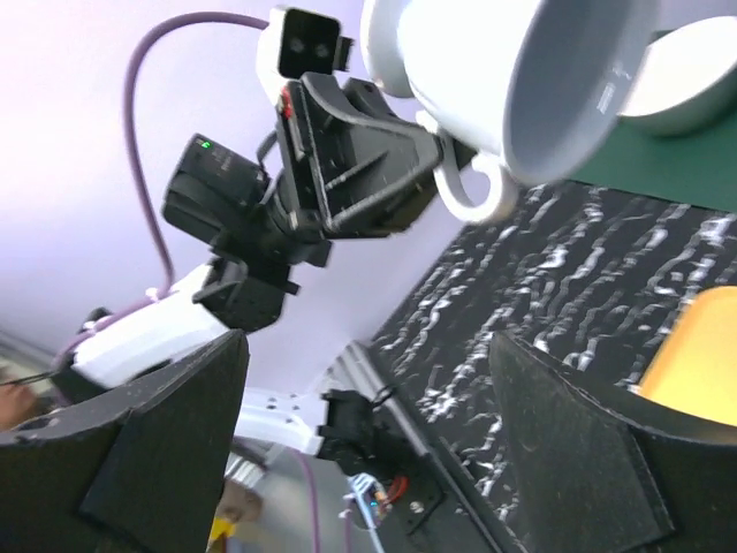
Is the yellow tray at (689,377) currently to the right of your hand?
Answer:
yes
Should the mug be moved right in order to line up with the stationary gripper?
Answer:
no
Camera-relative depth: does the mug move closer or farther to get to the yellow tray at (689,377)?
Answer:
farther
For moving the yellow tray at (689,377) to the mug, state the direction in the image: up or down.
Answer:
up
